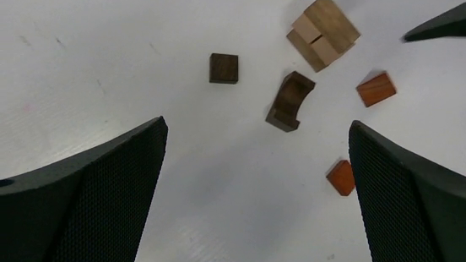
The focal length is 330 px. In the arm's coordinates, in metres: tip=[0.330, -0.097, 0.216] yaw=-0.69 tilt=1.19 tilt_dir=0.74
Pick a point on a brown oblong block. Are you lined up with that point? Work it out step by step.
Brown oblong block: at (340, 177)
Spot straight below the gripper: (198, 156)
Error right in the picture ≈ 0.159 m
Error up in the picture ≈ -0.019 m
Picture right, in the arm's axes = (cos(yaw), sin(yaw)) = (cos(-0.69), sin(-0.69)) = (0.771, -0.637)
Picture up, in the arm's axes = (-sin(yaw), cos(yaw)) = (0.637, 0.771)
Move = error right × picture right + error up × picture up = 0.159 × (0.771, -0.637) + (-0.019) × (0.637, 0.771) = (0.110, -0.116) m
Target = tip + move = (0.330, -0.097) + (0.110, -0.116) = (0.440, -0.213) m
Length of the move = √(0.110² + (-0.116)²) = 0.160 m
Lined up (within 0.02 m)? 0.160 ≥ 0.02, so no
